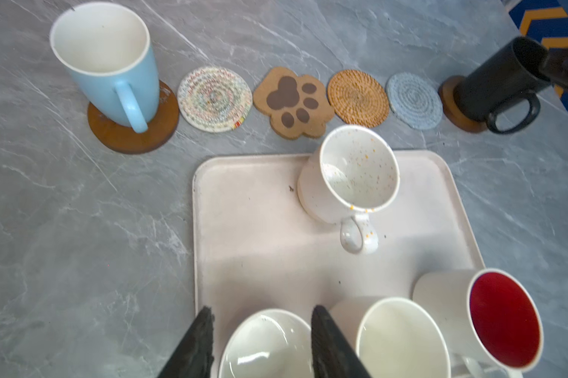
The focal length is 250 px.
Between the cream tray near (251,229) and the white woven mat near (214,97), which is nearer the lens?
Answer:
The cream tray.
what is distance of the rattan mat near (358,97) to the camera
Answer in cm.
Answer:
About 41.6 centimeters.
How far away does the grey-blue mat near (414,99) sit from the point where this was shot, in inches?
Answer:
About 17.1 inches.
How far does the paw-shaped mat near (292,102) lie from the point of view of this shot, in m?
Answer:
About 0.386 meters.
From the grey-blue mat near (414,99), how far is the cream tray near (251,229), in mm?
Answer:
About 353 millimeters.
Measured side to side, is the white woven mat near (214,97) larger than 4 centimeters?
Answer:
Yes.
